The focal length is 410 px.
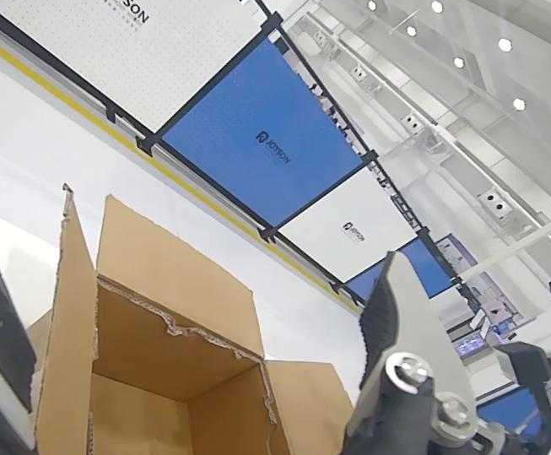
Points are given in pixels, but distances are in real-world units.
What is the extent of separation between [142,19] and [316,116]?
1.357m

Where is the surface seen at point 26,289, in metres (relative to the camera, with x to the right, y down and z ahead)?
(-0.328, 0.084, 0.480)

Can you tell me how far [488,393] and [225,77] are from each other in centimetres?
511.7

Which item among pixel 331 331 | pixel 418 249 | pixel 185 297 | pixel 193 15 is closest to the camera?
pixel 185 297

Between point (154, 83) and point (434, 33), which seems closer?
point (154, 83)

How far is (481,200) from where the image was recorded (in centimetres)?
657.7

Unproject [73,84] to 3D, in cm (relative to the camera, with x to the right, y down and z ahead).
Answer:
(-123.3, -90.0, 230.9)

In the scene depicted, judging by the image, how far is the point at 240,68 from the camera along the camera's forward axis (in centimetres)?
253.1

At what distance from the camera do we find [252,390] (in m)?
0.574

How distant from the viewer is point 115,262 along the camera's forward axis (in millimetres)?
428

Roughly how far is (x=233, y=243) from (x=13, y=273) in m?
2.571

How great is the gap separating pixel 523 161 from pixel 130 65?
6370mm

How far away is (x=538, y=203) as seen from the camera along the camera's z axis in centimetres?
661.6

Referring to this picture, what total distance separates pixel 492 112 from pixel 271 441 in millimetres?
7611

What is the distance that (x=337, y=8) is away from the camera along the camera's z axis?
7108mm

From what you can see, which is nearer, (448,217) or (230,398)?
(230,398)

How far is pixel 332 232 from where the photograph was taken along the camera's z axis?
395.3 centimetres

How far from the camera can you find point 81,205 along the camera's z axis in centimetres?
172.8

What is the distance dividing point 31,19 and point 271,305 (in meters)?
2.352

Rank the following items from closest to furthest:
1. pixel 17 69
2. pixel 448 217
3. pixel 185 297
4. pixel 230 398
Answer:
pixel 185 297
pixel 230 398
pixel 17 69
pixel 448 217

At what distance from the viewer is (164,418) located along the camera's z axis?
1.869 ft

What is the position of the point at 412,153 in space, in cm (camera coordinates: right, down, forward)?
(206.1, -114.4, 681.2)

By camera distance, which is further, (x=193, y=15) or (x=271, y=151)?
(x=271, y=151)
